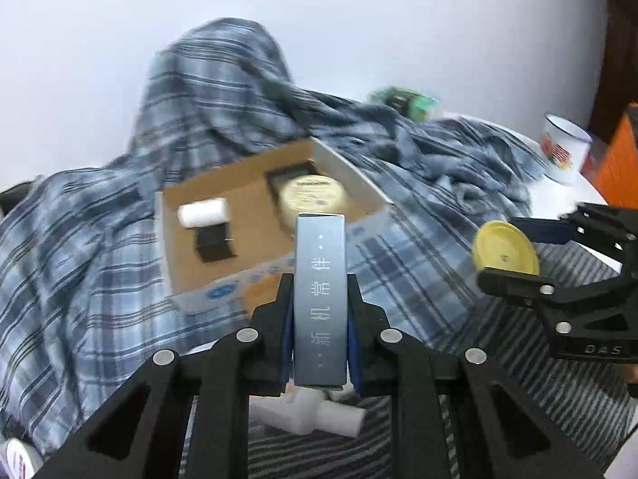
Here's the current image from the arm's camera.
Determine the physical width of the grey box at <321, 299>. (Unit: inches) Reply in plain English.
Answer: A gripper closing on the grey box at <321, 299> needs an opening of about 0.7 in.
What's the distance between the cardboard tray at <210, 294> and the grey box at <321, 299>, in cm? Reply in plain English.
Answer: The Euclidean distance from the cardboard tray at <210, 294> to the grey box at <321, 299> measures 17.7 cm.
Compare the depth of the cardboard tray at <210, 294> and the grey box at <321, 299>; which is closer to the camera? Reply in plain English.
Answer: For the cardboard tray at <210, 294> versus the grey box at <321, 299>, closer to the camera is the grey box.
